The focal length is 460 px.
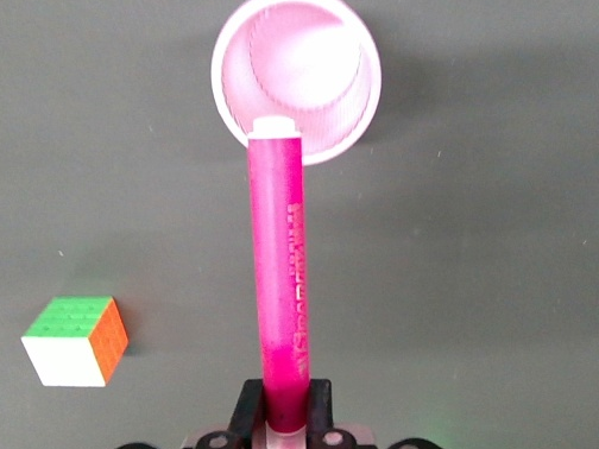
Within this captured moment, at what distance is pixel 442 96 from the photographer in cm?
34.1

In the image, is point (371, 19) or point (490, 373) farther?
point (490, 373)

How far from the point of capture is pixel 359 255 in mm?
411

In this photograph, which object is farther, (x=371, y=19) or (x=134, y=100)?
(x=134, y=100)

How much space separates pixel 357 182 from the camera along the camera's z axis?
0.377 meters

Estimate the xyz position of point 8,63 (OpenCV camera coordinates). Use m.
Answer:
(-0.212, -0.117, 0.350)

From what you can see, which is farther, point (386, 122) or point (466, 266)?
point (466, 266)

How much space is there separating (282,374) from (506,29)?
0.292m

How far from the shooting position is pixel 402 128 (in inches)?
13.92

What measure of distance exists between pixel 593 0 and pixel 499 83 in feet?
0.242

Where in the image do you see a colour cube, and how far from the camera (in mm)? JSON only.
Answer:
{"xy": [76, 340], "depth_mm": 403}

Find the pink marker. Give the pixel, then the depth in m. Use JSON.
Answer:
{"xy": [281, 270], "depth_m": 0.134}

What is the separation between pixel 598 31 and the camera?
31.3 centimetres

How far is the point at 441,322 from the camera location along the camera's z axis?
0.441 metres

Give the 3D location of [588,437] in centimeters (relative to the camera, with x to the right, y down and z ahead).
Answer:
(34.0, 25.0, 50.9)

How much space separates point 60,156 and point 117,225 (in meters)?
0.071

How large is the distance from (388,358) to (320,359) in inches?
2.78

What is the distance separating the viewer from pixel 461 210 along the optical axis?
1.259 ft

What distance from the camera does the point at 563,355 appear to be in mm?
452
